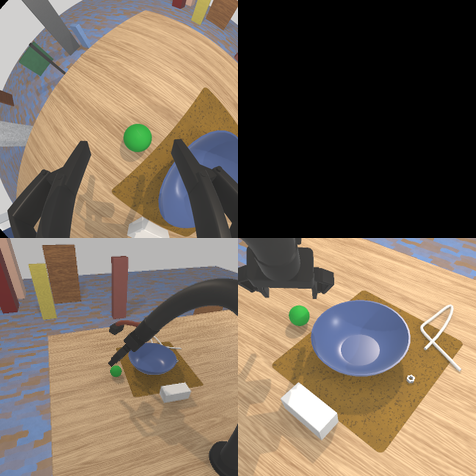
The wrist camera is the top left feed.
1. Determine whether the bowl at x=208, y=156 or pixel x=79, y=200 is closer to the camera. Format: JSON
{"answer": "bowl at x=208, y=156"}
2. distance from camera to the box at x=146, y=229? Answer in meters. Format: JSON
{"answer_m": 0.114}
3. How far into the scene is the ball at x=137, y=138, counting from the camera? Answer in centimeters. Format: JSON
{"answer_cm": 13.5}
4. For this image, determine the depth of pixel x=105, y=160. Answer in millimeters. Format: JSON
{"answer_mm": 183}
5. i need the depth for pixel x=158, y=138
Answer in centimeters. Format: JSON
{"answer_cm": 17.0}
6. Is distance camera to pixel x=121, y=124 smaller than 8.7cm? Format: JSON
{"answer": false}
